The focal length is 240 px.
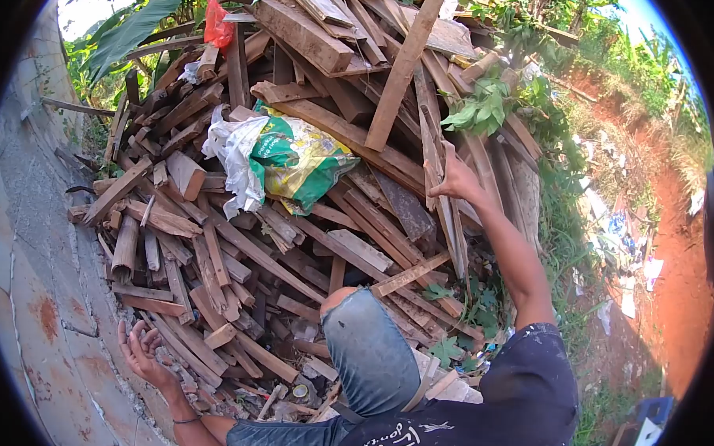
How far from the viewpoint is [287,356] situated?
1.083 metres

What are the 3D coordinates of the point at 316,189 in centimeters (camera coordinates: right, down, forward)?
(-11.8, -9.9, 70.0)

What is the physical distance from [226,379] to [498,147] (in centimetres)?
170.4

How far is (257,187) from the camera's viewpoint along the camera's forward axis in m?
0.669

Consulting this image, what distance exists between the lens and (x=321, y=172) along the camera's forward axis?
0.687 meters

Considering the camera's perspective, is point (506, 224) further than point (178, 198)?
No

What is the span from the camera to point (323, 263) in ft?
4.031

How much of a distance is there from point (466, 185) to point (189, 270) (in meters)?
1.115

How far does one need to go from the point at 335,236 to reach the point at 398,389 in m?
0.626

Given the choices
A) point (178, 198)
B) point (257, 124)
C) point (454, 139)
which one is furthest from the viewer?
point (178, 198)

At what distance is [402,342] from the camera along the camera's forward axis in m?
0.367

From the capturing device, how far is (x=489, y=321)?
978 millimetres

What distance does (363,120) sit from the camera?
28.79 inches

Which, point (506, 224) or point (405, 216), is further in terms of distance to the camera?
point (405, 216)

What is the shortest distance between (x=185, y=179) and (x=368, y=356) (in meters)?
0.732

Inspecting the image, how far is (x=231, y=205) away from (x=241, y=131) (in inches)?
8.93

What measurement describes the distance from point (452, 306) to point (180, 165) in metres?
1.181

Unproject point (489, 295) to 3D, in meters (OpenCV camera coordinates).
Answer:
(0.628, 0.338, 0.987)

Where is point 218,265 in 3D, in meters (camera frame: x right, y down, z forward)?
(-0.512, 0.154, 0.782)

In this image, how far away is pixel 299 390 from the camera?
3.024 ft

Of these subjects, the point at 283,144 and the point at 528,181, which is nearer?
the point at 283,144

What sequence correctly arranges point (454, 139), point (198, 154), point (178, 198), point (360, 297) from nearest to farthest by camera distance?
point (360, 297), point (454, 139), point (178, 198), point (198, 154)

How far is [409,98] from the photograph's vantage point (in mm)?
693
